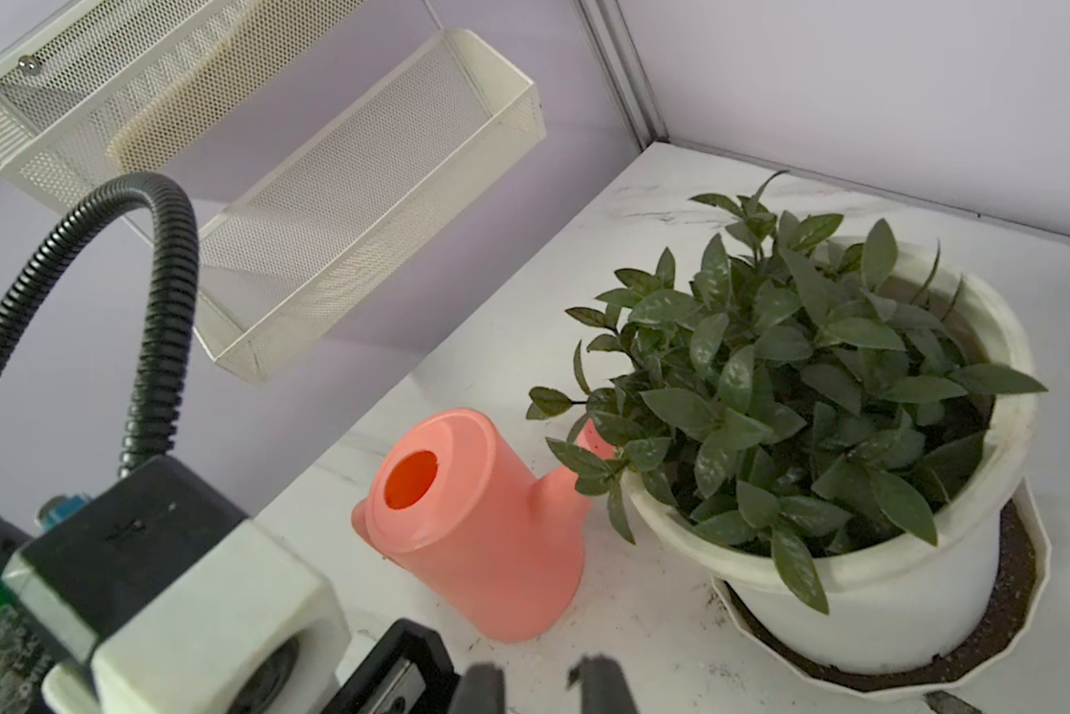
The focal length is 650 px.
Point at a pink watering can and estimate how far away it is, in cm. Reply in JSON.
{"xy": [474, 517], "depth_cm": 35.7}
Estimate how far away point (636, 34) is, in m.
0.695
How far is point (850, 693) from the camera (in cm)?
30.2
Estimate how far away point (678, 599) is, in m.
0.390
